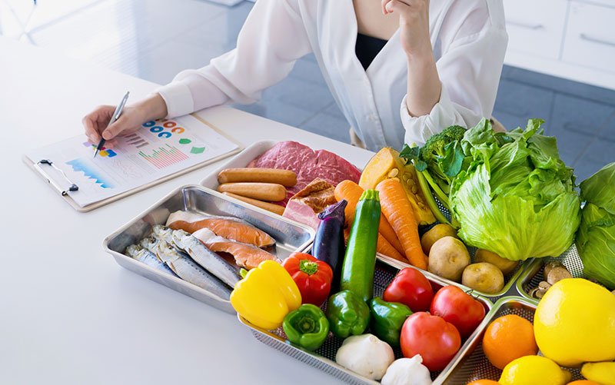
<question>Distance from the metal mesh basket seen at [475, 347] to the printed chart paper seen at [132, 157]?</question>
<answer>59 cm</answer>
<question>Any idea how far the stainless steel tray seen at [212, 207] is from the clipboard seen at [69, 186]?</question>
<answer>20 cm</answer>
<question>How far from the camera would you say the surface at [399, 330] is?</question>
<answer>95 cm</answer>
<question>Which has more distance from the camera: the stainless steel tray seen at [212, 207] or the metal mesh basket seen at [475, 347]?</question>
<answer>The stainless steel tray</answer>
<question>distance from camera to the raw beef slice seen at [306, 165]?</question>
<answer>125 cm</answer>
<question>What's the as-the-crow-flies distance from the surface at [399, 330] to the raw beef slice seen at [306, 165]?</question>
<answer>36 cm</answer>
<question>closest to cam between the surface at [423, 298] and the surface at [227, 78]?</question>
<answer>The surface at [423, 298]</answer>
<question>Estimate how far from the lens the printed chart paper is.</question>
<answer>132 cm</answer>
